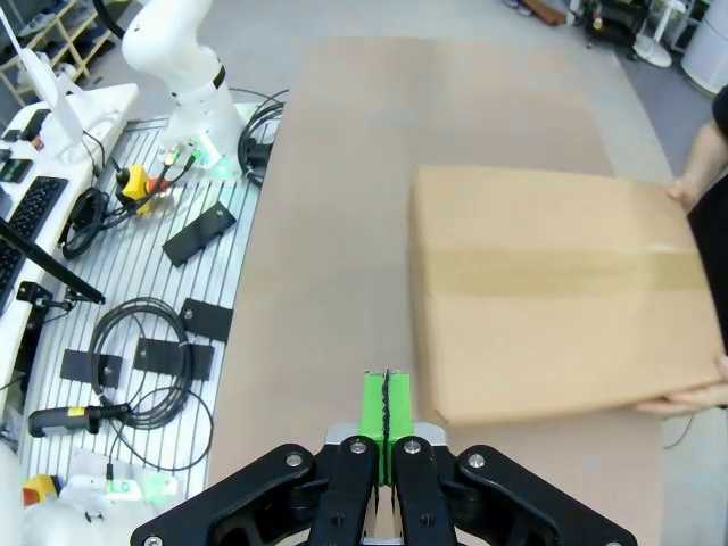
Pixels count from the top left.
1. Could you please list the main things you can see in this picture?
Cardboard box, gripper, robot arm, cables, keyboard, person's hands
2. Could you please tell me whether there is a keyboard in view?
Yes, on the left.
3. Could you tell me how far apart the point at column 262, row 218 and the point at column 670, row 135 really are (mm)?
~2374 millimeters
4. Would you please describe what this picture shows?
A person holds a taped cardboard box over a brown-covered surface in front of a black gripper with green fingertips, with a white robot arm and coiled cables on the left.
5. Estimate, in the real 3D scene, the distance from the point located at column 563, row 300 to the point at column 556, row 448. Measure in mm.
~216 millimeters
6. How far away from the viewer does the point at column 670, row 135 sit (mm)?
~1797 millimeters
